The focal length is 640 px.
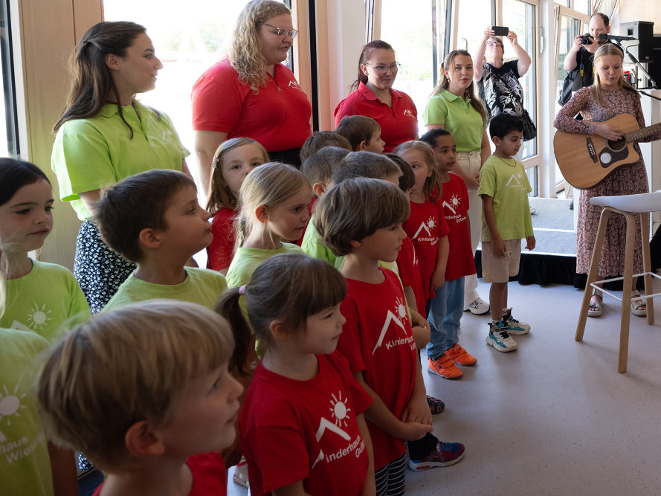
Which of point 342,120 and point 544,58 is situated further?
point 544,58

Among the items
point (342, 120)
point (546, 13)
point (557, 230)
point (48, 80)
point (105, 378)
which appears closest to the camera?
point (105, 378)

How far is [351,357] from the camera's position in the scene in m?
1.50

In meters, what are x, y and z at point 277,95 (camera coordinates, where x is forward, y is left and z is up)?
(2.53, 0.21, 0.61)

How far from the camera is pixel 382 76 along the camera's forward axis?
298cm

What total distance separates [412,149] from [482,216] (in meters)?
1.27

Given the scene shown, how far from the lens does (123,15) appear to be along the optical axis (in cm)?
241

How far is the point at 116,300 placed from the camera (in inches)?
53.8

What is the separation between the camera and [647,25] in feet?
17.1

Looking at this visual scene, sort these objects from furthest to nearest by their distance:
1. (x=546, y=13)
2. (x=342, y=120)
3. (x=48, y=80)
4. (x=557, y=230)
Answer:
(x=546, y=13) > (x=557, y=230) > (x=342, y=120) > (x=48, y=80)

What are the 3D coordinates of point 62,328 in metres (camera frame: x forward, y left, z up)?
(0.95, 0.40, -0.12)

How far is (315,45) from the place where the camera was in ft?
11.9

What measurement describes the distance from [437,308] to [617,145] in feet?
5.47

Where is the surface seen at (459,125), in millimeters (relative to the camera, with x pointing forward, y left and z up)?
(3479, -703, 671)

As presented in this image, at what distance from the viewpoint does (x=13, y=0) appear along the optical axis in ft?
6.49

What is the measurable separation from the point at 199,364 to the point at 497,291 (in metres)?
2.85

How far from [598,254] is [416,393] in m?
2.01

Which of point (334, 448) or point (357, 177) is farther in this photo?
point (357, 177)

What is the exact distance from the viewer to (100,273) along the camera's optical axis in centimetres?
185

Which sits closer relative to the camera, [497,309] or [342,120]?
[342,120]

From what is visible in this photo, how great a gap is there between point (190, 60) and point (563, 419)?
220 cm

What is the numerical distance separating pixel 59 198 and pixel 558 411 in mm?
2093

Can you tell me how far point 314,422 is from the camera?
3.96 feet
